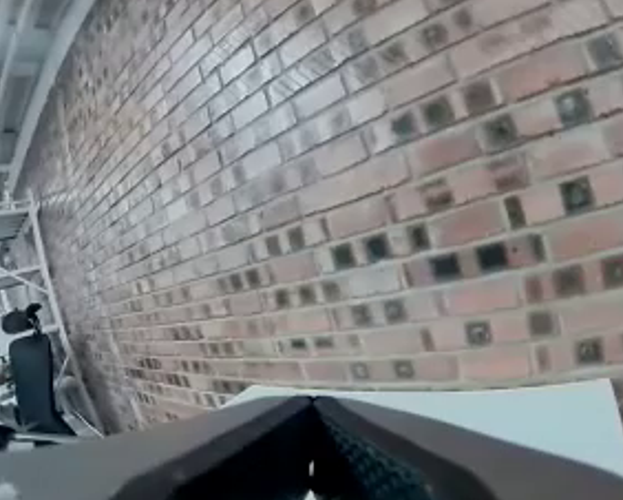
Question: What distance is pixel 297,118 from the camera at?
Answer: ~640mm

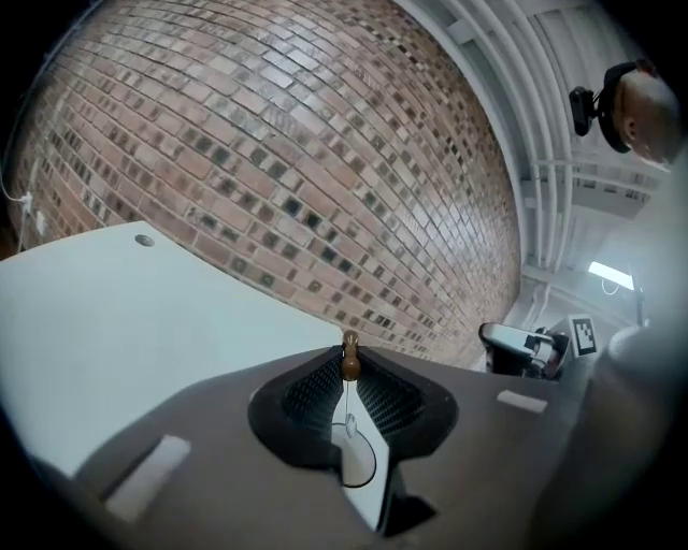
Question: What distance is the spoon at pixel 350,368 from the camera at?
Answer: ~92mm

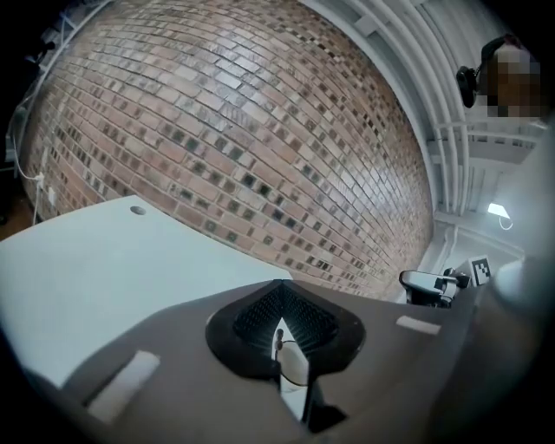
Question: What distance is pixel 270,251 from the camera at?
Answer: ~622mm

